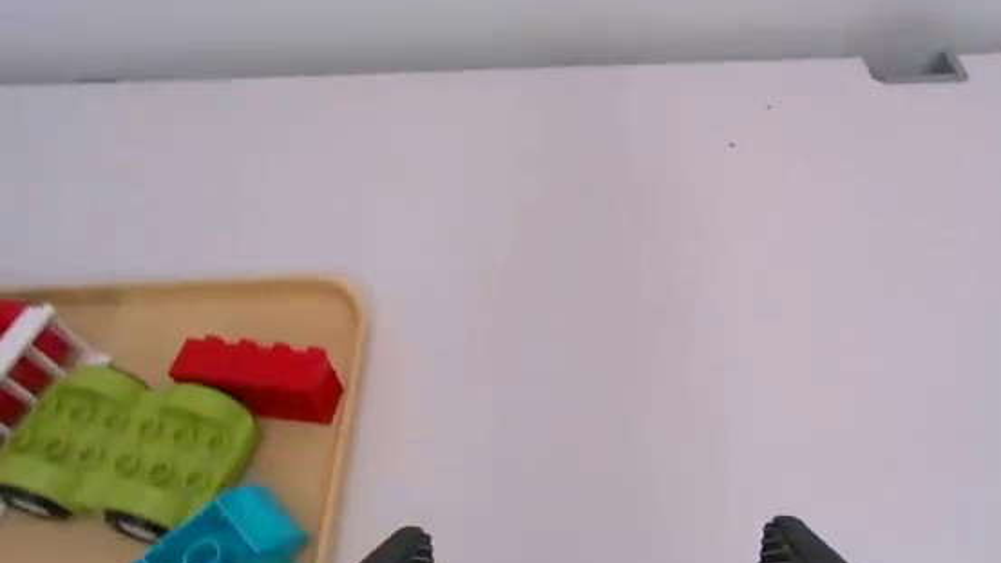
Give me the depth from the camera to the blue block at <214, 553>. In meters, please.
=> approx. 0.260 meters
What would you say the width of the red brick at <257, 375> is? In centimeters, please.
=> approx. 3.0 centimeters
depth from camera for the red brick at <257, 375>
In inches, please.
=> approx. 11.6 inches
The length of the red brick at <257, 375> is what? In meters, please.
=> approx. 0.070 meters
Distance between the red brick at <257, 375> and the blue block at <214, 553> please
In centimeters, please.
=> approx. 7.2 centimeters
